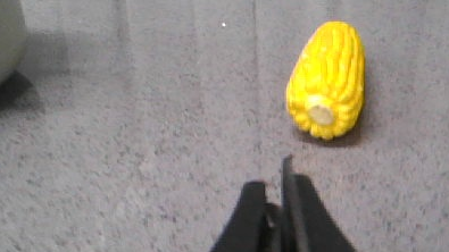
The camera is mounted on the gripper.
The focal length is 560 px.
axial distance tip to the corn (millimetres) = 233
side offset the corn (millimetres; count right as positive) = 32
